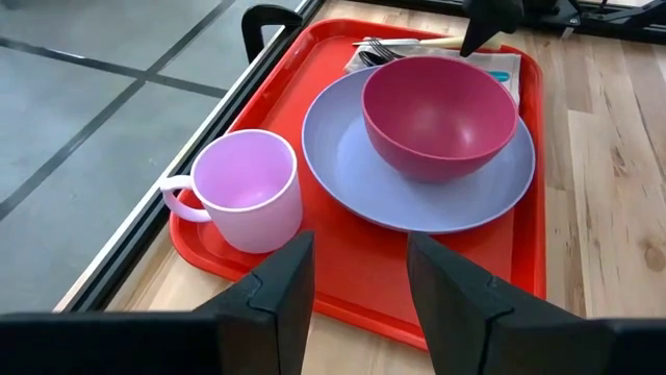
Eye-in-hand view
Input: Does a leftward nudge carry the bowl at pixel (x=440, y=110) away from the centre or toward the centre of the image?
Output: toward the centre
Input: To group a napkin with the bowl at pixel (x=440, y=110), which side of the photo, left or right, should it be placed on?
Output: right
